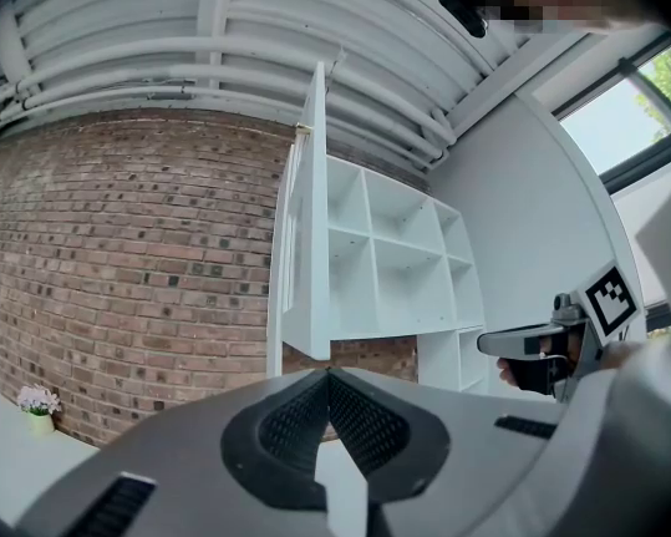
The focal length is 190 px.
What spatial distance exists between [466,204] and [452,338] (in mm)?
1073

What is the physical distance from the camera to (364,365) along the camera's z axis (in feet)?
2.62

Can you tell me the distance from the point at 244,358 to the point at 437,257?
0.89 meters

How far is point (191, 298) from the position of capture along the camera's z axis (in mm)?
575

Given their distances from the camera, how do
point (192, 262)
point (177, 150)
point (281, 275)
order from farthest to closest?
1. point (177, 150)
2. point (192, 262)
3. point (281, 275)

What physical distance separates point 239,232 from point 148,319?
0.49m

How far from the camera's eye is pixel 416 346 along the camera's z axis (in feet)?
3.17

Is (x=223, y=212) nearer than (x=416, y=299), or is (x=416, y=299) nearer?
(x=223, y=212)

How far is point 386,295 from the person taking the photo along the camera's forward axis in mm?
870

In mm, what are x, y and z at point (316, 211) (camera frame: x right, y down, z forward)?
(-17, -54, 173)

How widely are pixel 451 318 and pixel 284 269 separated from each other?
69.0 centimetres

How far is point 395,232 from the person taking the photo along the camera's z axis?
1.03 meters

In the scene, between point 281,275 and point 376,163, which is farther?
point 376,163

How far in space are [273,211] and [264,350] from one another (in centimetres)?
60.6

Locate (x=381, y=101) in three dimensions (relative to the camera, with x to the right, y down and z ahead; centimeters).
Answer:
(29.1, -99.5, 90.0)

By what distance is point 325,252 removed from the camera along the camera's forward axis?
0.17 metres

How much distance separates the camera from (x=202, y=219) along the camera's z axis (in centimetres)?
66.7

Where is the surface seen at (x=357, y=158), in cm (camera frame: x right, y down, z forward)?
(16.7, -77.8, 122.8)

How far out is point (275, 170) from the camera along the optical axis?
898 millimetres

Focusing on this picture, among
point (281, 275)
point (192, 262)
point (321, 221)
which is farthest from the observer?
point (192, 262)

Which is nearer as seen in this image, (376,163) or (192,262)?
(192,262)

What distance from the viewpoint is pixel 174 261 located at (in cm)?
57.8

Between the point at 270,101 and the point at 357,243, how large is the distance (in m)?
1.03
